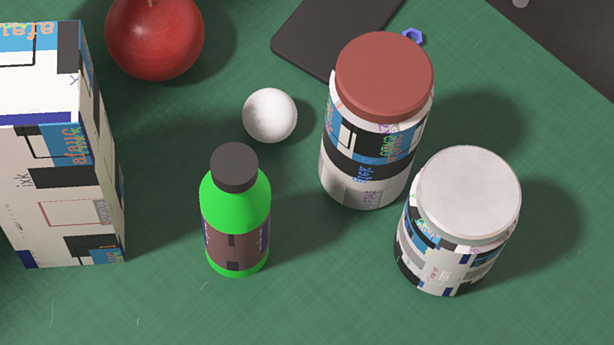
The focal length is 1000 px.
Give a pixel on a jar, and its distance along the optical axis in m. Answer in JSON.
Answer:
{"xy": [456, 220], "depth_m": 0.647}

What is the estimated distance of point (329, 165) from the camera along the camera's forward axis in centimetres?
73.1

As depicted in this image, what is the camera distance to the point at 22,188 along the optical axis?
0.61 m

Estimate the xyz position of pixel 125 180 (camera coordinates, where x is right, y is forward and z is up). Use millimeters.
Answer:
(-140, 771, -6)

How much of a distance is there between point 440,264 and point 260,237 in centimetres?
12.4

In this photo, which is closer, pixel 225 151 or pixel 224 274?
pixel 225 151

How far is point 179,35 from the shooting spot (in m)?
0.76

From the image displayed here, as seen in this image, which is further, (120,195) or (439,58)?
(439,58)

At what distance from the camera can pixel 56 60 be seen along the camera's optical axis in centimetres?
56.4

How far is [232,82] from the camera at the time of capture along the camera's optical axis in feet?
2.67

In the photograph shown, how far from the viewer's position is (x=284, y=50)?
0.82 meters

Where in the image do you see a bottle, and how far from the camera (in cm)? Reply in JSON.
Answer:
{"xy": [236, 211], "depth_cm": 64.2}

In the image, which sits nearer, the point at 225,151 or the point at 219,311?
the point at 225,151

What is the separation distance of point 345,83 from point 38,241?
23.9cm

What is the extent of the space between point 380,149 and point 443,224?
6.8cm

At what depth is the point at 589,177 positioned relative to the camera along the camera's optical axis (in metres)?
0.79

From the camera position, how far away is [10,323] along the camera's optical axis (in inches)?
28.26

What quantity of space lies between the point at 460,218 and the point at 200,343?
0.691 ft

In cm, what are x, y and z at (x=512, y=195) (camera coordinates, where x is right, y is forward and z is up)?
(13.5, 65.7, -1.5)

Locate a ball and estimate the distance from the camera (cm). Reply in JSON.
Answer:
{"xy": [269, 115], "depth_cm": 75.6}
